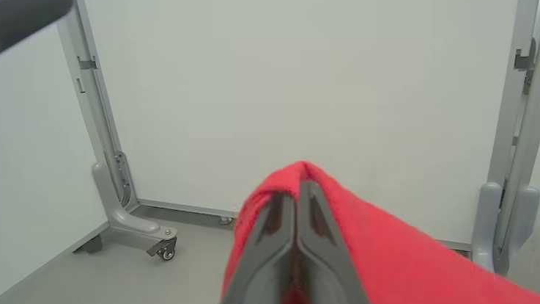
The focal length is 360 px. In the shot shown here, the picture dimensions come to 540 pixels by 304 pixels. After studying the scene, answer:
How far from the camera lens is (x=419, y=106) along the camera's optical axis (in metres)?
0.72

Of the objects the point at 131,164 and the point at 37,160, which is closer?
the point at 37,160

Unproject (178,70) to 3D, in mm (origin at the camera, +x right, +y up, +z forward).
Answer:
(-223, 197, 889)

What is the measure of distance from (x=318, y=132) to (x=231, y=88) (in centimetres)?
22.9

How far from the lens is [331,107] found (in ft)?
2.58

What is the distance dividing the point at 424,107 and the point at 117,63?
755 mm

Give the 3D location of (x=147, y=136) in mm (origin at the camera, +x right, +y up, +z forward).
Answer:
(-337, 42, 1005)

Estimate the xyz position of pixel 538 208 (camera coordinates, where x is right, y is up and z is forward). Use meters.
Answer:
(0.540, -0.113, 0.695)

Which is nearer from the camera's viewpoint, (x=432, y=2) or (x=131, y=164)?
(x=432, y=2)

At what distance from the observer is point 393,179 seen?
0.79 meters

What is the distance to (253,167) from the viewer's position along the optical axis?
3.009ft

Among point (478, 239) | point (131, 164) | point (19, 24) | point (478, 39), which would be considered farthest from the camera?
point (131, 164)

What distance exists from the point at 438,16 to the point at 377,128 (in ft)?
0.79

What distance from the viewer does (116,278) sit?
905mm

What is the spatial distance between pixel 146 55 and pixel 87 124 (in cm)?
22.7

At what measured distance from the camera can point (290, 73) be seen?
0.79 m

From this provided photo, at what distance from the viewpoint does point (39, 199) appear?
812 millimetres

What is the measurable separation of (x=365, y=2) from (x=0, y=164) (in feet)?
2.60

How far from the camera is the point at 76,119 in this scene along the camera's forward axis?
0.88m

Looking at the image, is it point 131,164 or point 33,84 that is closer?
point 33,84

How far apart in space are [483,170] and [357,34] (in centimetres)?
37.6

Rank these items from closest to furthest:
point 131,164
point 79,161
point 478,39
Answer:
point 478,39, point 79,161, point 131,164

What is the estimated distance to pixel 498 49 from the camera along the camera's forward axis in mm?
633
